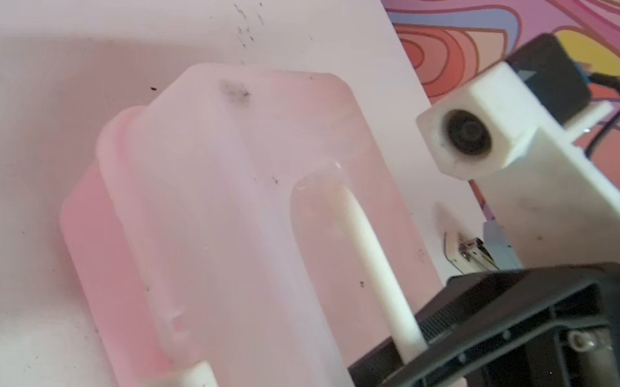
Of the spot at x=104, y=15 and the spot at x=474, y=345, the one in front from the camera's view is the spot at x=474, y=345.
From the viewpoint of this photo, the spot at x=495, y=275 is 19 centimetres away.
In this image, the depth of the spot at x=581, y=280 is roughly 16 centimetres.
From the camera's viewpoint, the closer of the spot at x=563, y=327 and the spot at x=532, y=27 is the spot at x=563, y=327.
Measured from the camera, the spot at x=13, y=136 is 23 centimetres away.
Taking depth into account, the spot at x=495, y=275 and the spot at x=13, y=136 are 26 centimetres apart.
Going straight from the spot at x=581, y=280 to the spot at x=532, y=27 covers 58 centimetres.
